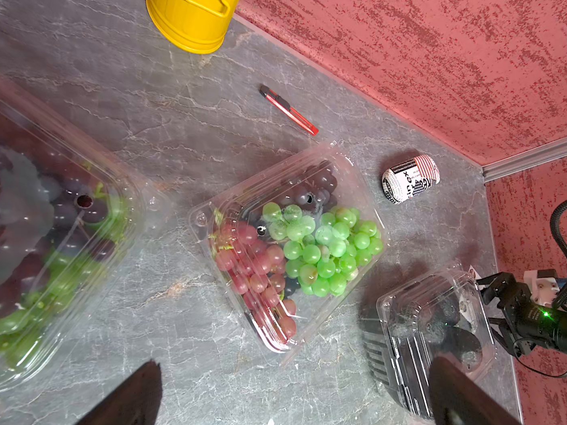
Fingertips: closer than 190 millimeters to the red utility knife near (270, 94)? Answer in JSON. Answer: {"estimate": false}
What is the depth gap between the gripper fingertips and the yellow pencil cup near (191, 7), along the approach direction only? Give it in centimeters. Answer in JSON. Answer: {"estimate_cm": 27.7}
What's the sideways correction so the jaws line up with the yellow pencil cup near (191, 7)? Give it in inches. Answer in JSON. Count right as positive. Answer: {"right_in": -4.2}
